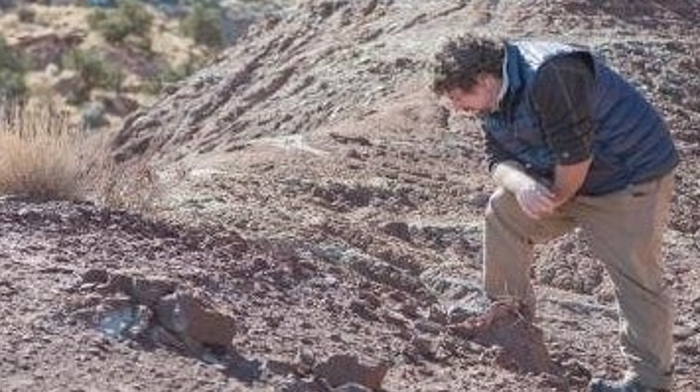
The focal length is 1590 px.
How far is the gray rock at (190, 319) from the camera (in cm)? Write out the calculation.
Edge pixels: (158, 301), (232, 344)
Actual size ≈ 25.5 cm
Size in the image = √((232 - 158)² + (344 - 301)²) = 86 px
Distance = focal length × actual size / size in the image = 1590 × 25.5 / 86 = 471.5 cm
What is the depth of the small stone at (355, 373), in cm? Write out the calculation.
Edge pixels: (312, 367), (386, 373)
Actual size ≈ 21.7 cm
Size in the image = √((386 - 312)² + (373 - 367)²) = 74 px
Distance = focal length × actual size / size in the image = 1590 × 21.7 / 74 = 466.3 cm
